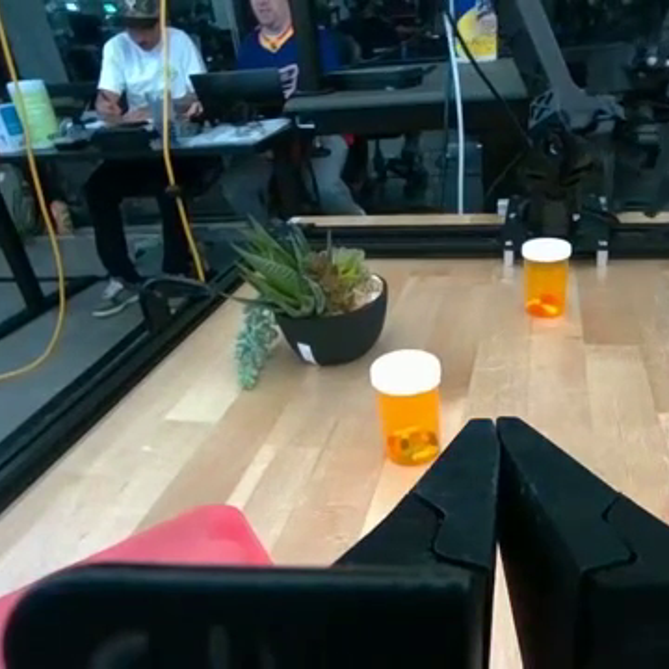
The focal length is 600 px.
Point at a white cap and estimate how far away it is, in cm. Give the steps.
Pixel: (406, 370)
Endpoints: (370, 372), (439, 372)
Apparent size = 439 − 370 = 69 px
Real size ≈ 4.4 cm
Depth = focal length × real size / apparent size = 600 × 4.4 / 69 = 38.3 cm
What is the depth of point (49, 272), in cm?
290.5
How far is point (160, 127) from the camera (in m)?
1.955
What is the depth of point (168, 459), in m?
0.422
